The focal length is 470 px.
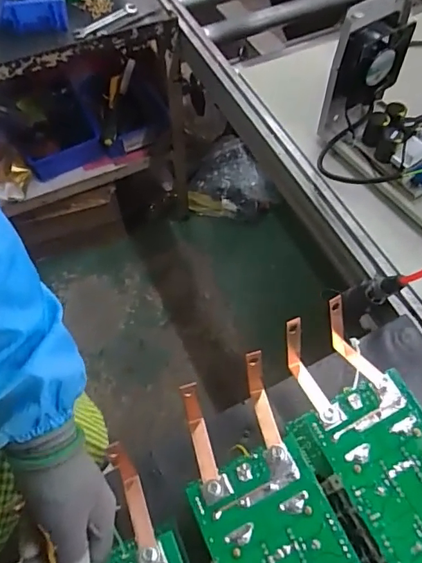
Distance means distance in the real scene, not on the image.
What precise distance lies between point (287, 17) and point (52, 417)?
1.043 metres

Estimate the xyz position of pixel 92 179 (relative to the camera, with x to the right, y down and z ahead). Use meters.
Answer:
(-0.329, -0.288, 1.310)

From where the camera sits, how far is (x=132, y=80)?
1.317 metres

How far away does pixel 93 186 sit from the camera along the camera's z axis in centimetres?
131.5

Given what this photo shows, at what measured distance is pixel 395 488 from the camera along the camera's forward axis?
1.448ft

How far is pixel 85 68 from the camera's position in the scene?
133.1cm

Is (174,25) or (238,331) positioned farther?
(238,331)

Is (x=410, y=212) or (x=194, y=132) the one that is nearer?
(x=410, y=212)

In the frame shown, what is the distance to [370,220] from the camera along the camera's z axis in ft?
2.508

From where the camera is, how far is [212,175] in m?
1.605

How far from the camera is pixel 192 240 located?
165.1 cm

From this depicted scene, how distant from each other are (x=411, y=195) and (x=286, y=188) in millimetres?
211

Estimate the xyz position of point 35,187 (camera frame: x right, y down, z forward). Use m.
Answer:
(-0.467, -0.254, 1.266)

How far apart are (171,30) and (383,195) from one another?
1.987 feet

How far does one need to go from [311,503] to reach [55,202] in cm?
107.8

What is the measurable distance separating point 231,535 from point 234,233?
1251 millimetres

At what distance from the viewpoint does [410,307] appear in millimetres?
676

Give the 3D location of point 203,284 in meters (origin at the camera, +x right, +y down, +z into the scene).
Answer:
(-0.021, 0.007, 1.490)

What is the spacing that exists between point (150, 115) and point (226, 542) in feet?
3.716

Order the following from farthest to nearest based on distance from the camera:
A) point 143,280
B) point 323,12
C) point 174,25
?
point 143,280
point 323,12
point 174,25

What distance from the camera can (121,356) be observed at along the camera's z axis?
1.403 meters

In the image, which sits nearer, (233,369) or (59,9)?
(59,9)

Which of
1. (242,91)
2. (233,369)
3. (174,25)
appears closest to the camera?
(242,91)
